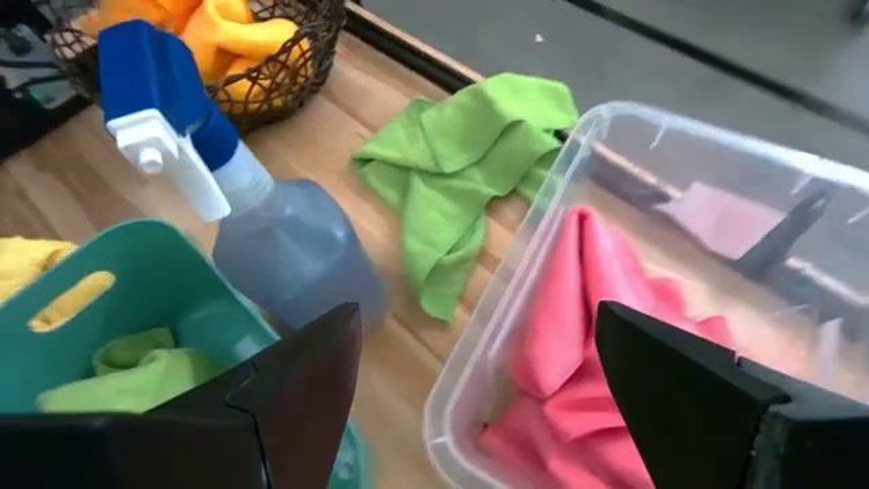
Input: On which side of the lime green cloth located at column 150, row 371 do the gripper's jaws appear in the photo, left or right?
(A) left
(B) right
Output: B
Input: Where is the lime green cloth located at column 150, row 371 relative to the green towel located at column 466, row 148 in the image, left or right?
(A) left
(B) right
Output: A
Input: The green towel located at column 466, row 148 stays where it is. Does the lime green cloth located at column 150, row 371 need to move up or down in the image to get there?
(A) down
(B) up
Output: B
Input: With respect to the camera, is the lime green cloth located at column 150, row 371 moved farther or closer when it's brought to the green towel located at column 466, row 148?
(A) farther
(B) closer
Output: A
